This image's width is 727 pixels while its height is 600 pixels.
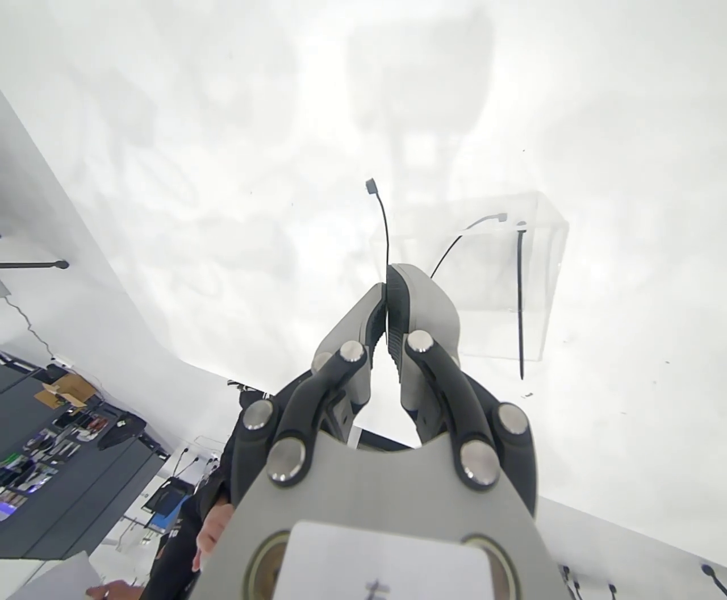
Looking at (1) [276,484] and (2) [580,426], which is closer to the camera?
(1) [276,484]

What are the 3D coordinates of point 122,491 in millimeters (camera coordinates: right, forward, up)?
(-3603, 3445, -2885)

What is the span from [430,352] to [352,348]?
2.6cm

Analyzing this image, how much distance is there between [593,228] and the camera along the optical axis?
143 millimetres

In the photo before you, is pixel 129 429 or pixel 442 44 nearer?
pixel 442 44

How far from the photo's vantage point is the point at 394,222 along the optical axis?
17.2 centimetres

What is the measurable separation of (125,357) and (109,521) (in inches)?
110.53

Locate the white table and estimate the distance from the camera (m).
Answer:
[226,142], 0.170 m

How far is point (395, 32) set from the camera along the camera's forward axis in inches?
4.64

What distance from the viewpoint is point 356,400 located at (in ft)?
0.276

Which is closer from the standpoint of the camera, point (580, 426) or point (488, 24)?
point (488, 24)

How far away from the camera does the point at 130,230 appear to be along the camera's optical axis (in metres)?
0.247

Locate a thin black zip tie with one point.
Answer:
[371,186]

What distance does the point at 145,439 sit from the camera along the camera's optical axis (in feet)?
12.421

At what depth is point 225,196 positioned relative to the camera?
19.5 cm

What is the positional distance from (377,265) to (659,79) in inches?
6.62

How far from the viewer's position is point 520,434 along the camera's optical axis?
66mm

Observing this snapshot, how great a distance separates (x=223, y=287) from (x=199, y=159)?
0.420ft

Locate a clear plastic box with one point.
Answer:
(512, 271)

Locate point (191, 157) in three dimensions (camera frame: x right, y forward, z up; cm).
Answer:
(-14.1, 18.3, 8.9)
